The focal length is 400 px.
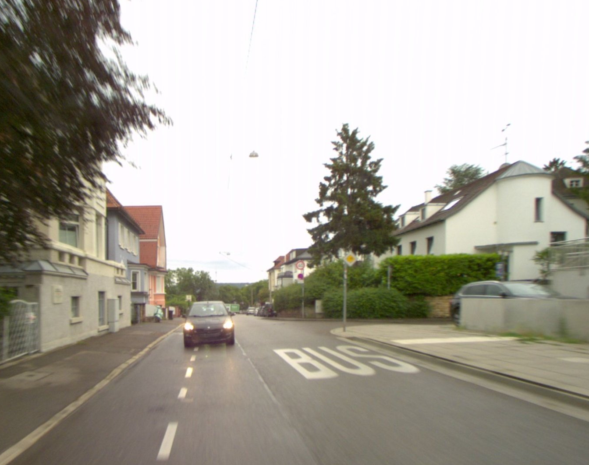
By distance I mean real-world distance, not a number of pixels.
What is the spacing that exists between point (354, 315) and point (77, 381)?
1913 centimetres

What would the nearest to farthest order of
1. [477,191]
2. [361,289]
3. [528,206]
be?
[361,289]
[528,206]
[477,191]

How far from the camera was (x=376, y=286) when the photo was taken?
26.1 meters

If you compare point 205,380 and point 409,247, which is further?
point 409,247

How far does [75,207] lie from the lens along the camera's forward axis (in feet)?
24.1

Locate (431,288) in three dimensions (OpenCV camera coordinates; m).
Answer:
(7.28, 3.34, 24.33)

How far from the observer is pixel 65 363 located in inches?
328

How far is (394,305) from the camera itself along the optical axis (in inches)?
948

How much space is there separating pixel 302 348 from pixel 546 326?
6.17 metres

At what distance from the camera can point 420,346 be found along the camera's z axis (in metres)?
11.2

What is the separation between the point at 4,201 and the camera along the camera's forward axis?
16.9 feet

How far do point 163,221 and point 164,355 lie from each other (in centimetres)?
3710

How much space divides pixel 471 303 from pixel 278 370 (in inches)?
329

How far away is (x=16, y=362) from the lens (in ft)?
24.7

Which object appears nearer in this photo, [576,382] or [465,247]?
[576,382]

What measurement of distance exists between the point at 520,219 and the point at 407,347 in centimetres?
2262

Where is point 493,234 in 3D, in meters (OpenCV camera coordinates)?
(13.10, 0.50, 31.47)

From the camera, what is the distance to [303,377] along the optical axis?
811 centimetres

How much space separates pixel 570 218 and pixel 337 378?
1200 inches

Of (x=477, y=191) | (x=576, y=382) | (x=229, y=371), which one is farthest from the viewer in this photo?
(x=477, y=191)

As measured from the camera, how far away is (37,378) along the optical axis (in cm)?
662

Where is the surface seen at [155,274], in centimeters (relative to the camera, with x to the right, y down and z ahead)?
(-1536, 441, 4169)

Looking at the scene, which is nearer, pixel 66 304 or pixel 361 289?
pixel 66 304
